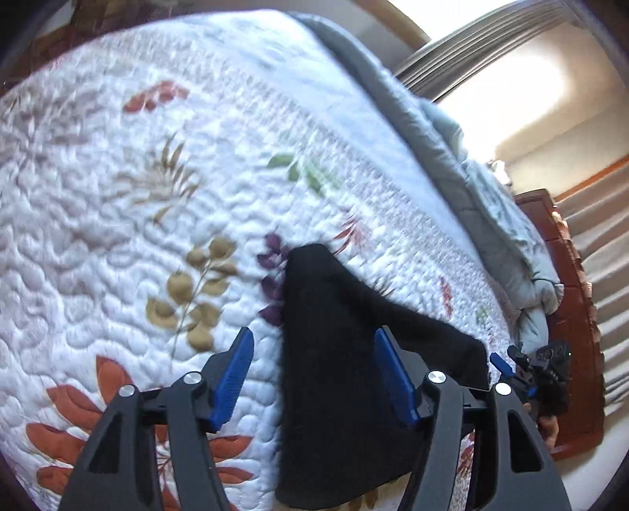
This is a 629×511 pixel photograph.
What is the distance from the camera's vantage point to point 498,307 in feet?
2.293

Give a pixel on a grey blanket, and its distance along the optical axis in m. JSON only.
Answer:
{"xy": [491, 204], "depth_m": 0.710}

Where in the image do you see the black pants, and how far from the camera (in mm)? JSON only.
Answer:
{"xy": [322, 432], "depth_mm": 144}

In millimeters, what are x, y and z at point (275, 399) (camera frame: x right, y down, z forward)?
(-30, 101, 164)

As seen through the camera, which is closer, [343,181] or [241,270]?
[241,270]

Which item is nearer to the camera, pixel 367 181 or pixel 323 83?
pixel 367 181

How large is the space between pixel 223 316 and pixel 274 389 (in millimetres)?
68

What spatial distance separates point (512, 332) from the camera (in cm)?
73.5

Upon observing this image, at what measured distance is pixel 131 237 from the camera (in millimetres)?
134

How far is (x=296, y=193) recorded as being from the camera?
26.4cm

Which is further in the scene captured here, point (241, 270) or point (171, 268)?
point (241, 270)

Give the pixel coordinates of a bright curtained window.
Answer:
[452, 14]

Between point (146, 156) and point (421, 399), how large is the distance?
24.8cm

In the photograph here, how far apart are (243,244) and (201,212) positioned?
0.045 m

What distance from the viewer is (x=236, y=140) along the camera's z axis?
0.232m

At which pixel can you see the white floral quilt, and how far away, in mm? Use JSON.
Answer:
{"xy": [157, 196], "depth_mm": 156}

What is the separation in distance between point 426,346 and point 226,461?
23.7 centimetres

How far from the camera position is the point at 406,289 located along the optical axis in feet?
1.118

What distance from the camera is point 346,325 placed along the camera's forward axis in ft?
0.631

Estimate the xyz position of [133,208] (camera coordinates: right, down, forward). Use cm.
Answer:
(-13.5, -4.5, 14.0)

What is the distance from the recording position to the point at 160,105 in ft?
0.584
